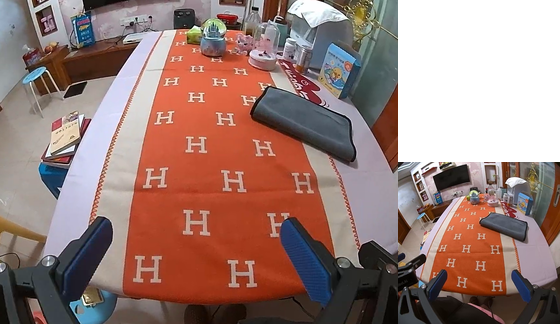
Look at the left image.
<question>The white appliance at (x=319, y=29) — depth?</question>
<answer>approx. 0.544 metres</answer>
<question>What is the distance between the camera and the pink dish at (x=263, y=60)?</question>
<answer>approx. 0.632 metres</answer>
<question>Work out how far pixel (x=149, y=215) is from the camera's viewpoint.</question>
<answer>approx. 0.342 metres</answer>
<question>At what distance from the camera does the snow globe at (x=212, y=38) appear?</question>
<answer>approx. 0.660 metres</answer>
<question>Quick one: depth of the grey towel at (x=305, y=121)?</question>
<answer>approx. 0.471 metres</answer>
<question>Need depth of the blue box at (x=337, y=70) from the camera.</question>
<answer>approx. 0.538 metres</answer>
<question>Pixel (x=296, y=228) is how far from the camera?</question>
<answer>approx. 0.095 metres</answer>
